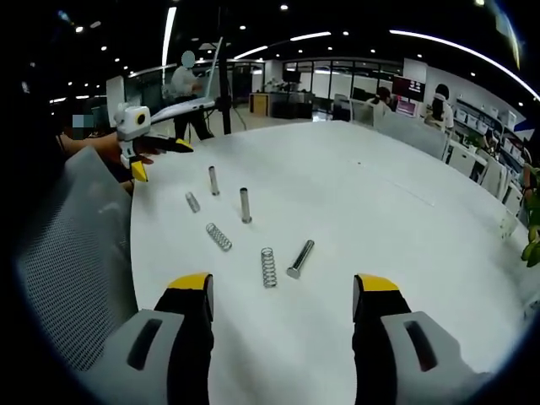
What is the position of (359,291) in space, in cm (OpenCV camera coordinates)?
(4.6, 5.2, 8.3)

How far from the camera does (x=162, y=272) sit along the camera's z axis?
0.630 ft

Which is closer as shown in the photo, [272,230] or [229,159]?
[272,230]

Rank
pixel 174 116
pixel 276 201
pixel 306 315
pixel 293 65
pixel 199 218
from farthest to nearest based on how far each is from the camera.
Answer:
pixel 293 65
pixel 174 116
pixel 276 201
pixel 199 218
pixel 306 315

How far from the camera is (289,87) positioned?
4.358 meters

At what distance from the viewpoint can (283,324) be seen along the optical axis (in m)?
0.151

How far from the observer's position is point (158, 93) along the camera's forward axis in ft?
11.411

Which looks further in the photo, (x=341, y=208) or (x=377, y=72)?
(x=377, y=72)

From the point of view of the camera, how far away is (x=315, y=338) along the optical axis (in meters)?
0.136

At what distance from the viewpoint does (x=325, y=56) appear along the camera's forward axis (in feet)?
13.219

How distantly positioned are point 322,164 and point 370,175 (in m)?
0.137

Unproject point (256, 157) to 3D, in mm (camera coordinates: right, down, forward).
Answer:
(-61, -122, 507)

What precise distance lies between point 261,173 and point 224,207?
0.147 metres

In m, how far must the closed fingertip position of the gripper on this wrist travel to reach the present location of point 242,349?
0.094

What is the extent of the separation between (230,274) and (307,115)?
481.8 cm

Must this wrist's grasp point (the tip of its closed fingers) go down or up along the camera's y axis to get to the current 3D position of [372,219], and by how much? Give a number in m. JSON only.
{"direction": "up", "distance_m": 0.025}

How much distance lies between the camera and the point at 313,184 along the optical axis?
38.1 centimetres

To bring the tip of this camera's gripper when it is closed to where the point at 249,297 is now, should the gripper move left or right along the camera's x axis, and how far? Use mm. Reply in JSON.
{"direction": "left", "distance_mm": 35}

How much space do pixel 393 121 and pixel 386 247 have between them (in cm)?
104.6

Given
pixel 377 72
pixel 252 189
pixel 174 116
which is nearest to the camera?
pixel 252 189

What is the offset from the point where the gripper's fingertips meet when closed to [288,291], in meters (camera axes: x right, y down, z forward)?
(0.010, 0.044, 0.059)

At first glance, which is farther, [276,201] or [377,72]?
[377,72]

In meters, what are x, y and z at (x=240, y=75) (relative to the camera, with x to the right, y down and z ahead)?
(-1.114, -3.818, 4.479)

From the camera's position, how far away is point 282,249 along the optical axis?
23.7 centimetres

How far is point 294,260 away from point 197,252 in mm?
134

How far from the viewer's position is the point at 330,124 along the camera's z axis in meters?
0.966

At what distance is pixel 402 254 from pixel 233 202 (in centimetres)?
30.8
